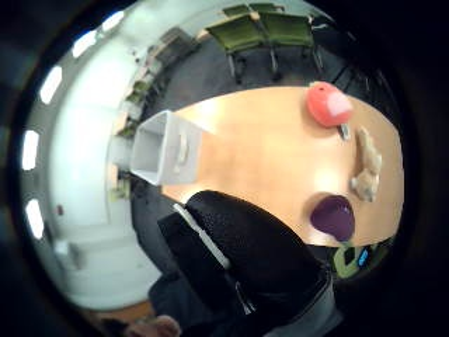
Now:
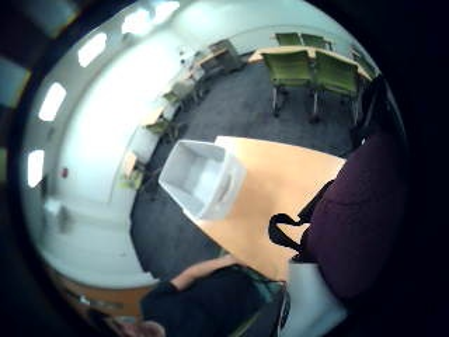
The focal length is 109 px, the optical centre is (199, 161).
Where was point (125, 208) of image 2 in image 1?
[125, 220]
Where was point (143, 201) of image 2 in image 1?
[139, 207]
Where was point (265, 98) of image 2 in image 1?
[225, 70]
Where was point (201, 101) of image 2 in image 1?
[164, 92]
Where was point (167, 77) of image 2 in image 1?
[126, 80]
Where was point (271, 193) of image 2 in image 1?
[232, 143]
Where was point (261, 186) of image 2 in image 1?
[220, 140]
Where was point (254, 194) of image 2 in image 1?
[216, 150]
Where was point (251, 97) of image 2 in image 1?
[211, 73]
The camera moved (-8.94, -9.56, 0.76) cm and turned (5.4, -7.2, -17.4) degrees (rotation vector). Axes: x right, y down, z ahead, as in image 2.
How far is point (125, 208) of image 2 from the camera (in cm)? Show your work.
In image 1: (125, 220)
Lens distortion: too large to triangulate
Estimated depth: about 252.3 cm
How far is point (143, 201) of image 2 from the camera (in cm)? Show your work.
In image 1: (139, 207)
Lens distortion: too large to triangulate
Estimated depth: about 234.6 cm
